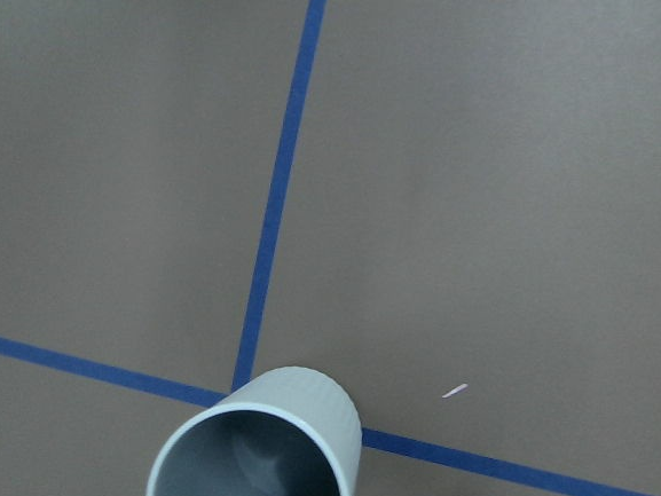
need distance the spot at pixel (222, 174) to the spot at pixel (650, 110)
Report lengths in cm. 23.9 cm
please estimate depth for the spot at pixel (100, 277)
Report lengths in cm. 31.5 cm
Kindly provide the distance between the spot at pixel (214, 75) and the spot at pixel (297, 37). Report lengths in cm. 5.3 cm
depth from camera for the spot at pixel (493, 365)
Report lengths in cm. 28.7 cm
